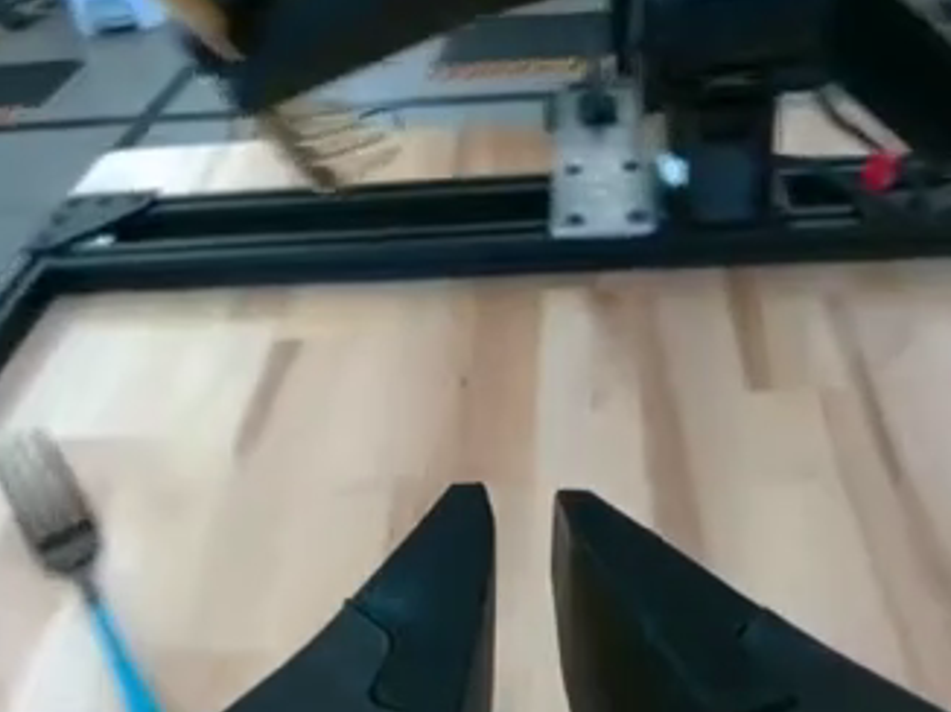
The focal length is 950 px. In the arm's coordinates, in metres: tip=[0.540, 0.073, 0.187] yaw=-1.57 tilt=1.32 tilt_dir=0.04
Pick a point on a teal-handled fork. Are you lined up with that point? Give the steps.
Teal-handled fork: pixel (83, 599)
Spot straight below the gripper: below the picture
Error right in the picture ≈ -0.168 m
Error up in the picture ≈ 0.159 m
Picture right, in the arm's axes = (cos(yaw), sin(yaw)) = (cos(-1.57), sin(-1.57)) = (0.001, -1.000)
Picture up, in the arm's axes = (-sin(yaw), cos(yaw)) = (1.000, 0.001)
Move = error right × picture right + error up × picture up = -0.168 × (0.001, -1.000) + 0.159 × (1.000, 0.001) = (0.159, 0.168) m
New position = tip + move = (0.540, 0.073) + (0.159, 0.168) = (0.699, 0.241) m
Distance to move = √(0.159² + 0.168²) = 0.231 m
Lined up (within 0.02 m)? 0.231 ≥ 0.02, so no
